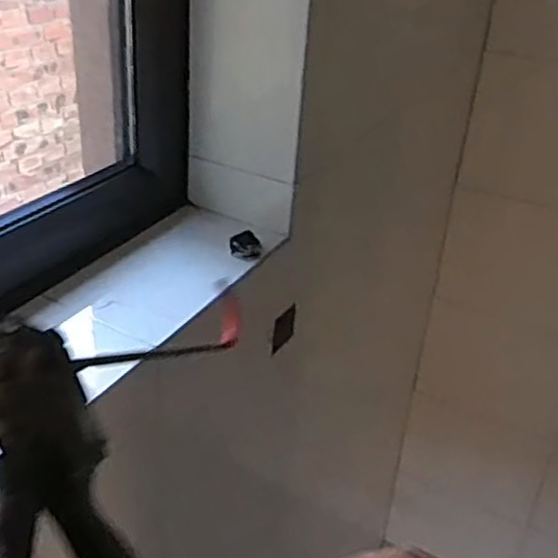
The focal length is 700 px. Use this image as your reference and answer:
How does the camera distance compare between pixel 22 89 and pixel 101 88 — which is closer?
pixel 101 88

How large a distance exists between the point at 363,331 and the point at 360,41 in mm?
981

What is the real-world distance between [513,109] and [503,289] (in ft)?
2.02

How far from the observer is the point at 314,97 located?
2210mm

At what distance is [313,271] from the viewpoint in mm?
2402

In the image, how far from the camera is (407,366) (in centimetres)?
249.0

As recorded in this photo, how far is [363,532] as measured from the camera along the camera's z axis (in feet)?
8.55

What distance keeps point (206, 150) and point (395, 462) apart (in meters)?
1.79

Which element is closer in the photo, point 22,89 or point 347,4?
point 347,4

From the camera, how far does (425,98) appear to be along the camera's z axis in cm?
202.5

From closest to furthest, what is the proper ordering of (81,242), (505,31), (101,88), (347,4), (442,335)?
1. (81,242)
2. (101,88)
3. (505,31)
4. (347,4)
5. (442,335)

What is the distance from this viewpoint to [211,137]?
112.0 cm

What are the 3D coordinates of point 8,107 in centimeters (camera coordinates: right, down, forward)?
(-95.9, -60.5, 239.1)

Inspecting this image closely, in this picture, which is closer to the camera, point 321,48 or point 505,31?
point 505,31

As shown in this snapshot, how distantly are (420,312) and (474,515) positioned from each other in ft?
2.69

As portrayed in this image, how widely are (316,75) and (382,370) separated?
1.05 metres

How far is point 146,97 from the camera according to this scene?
3.346ft

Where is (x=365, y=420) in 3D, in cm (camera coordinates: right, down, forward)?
(31.2, 51.0, 256.8)

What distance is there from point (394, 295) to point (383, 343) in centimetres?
19.3

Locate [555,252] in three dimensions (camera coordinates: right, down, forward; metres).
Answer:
(0.813, -0.080, 2.094)

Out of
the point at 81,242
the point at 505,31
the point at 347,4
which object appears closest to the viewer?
the point at 81,242

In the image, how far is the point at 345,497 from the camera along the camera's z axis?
2.60 metres

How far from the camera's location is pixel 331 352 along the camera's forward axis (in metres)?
2.51
